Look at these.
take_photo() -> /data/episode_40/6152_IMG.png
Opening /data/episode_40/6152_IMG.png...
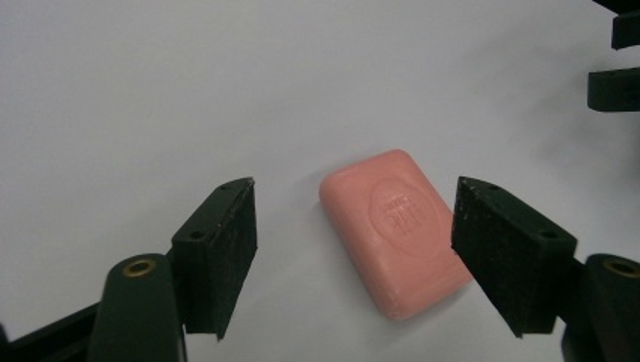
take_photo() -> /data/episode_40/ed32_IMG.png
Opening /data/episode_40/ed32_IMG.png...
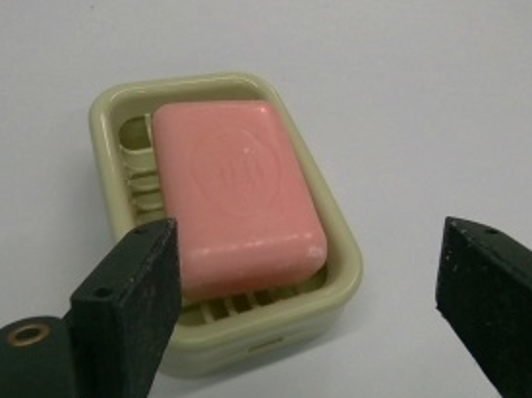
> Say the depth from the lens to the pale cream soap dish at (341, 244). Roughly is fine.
approximately 158 millimetres
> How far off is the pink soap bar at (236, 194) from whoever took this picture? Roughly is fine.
approximately 147 millimetres
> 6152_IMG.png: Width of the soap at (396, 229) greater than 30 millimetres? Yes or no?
yes
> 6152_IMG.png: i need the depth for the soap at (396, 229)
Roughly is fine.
approximately 153 millimetres
